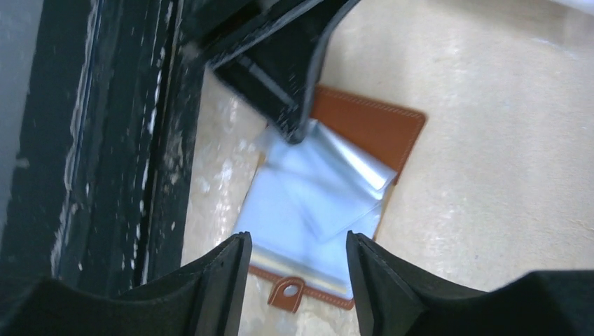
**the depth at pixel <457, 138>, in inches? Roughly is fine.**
9 in.

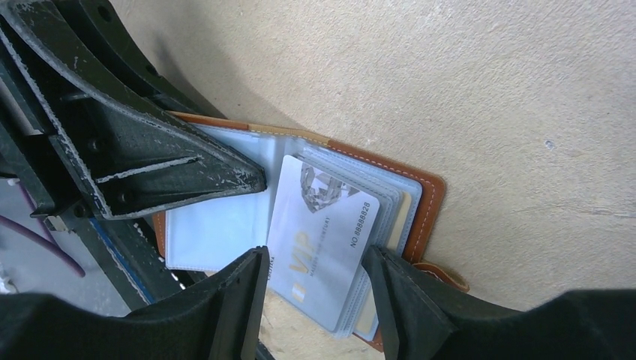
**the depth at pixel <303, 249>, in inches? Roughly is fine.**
7 in.

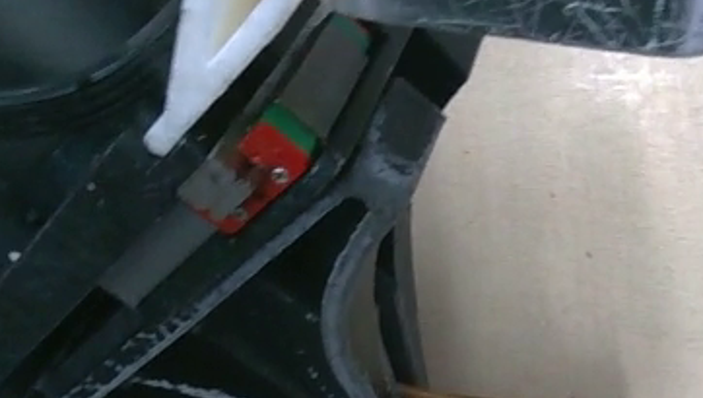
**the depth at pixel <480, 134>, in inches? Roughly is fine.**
10 in.

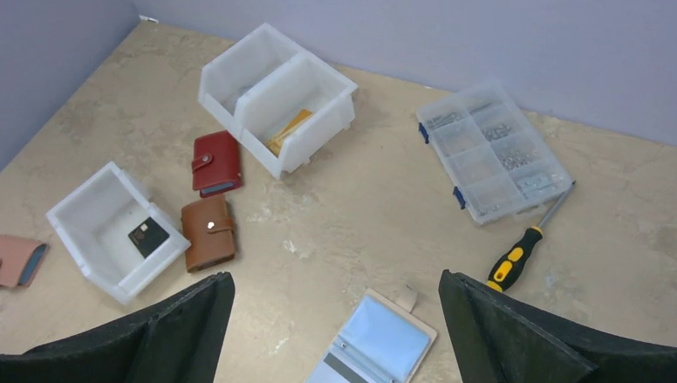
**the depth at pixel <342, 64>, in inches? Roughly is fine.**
28 in.

